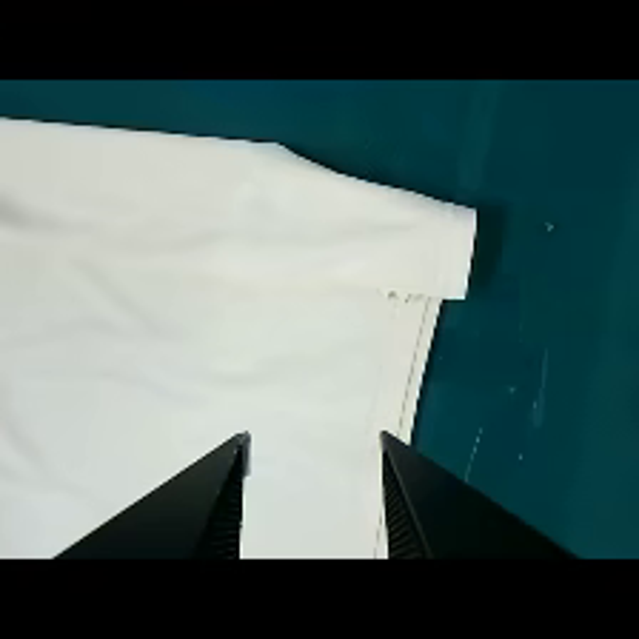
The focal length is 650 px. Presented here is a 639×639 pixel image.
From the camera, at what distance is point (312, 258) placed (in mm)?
394

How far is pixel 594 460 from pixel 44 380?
1.178 ft

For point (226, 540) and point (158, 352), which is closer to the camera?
point (226, 540)

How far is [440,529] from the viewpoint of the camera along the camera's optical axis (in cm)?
11.3

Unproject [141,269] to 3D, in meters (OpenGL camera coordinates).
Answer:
(-0.090, 0.057, -0.435)

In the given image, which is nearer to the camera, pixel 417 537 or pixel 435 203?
pixel 417 537

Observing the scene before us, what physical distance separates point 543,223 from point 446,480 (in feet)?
0.928

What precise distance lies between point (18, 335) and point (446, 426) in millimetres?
298

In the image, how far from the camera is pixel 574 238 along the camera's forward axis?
1.204 ft

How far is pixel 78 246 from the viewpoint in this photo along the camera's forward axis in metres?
0.440

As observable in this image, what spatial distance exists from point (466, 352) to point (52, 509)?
308mm

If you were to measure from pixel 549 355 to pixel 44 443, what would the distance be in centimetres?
34.1

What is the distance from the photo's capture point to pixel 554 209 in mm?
368

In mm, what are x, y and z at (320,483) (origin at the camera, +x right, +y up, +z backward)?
(28, -83, -420)

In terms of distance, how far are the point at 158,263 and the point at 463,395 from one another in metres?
0.210

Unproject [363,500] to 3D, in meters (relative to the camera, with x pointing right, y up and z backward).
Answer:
(0.055, -0.092, -0.413)

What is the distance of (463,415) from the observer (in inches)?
15.41

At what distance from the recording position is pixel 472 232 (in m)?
0.360

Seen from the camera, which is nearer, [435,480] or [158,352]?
[435,480]

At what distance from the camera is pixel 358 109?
1.281 feet

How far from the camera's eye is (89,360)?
0.452 meters
